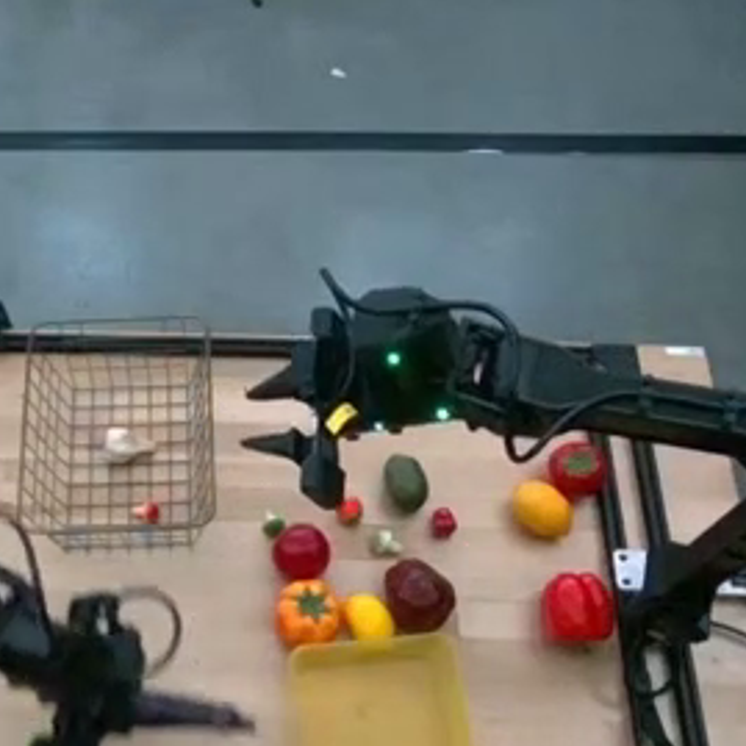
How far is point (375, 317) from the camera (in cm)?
68.3
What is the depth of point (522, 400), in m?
0.676
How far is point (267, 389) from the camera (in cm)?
83.1
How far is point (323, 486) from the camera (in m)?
0.742
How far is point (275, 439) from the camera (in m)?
0.799
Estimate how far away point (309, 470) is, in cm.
74.7
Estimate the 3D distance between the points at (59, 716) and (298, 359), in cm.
38.9
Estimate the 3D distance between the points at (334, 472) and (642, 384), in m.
0.251
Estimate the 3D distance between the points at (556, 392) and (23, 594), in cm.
45.3
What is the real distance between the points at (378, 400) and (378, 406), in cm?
0.5
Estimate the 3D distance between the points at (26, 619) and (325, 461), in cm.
28.1
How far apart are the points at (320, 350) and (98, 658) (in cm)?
30.8
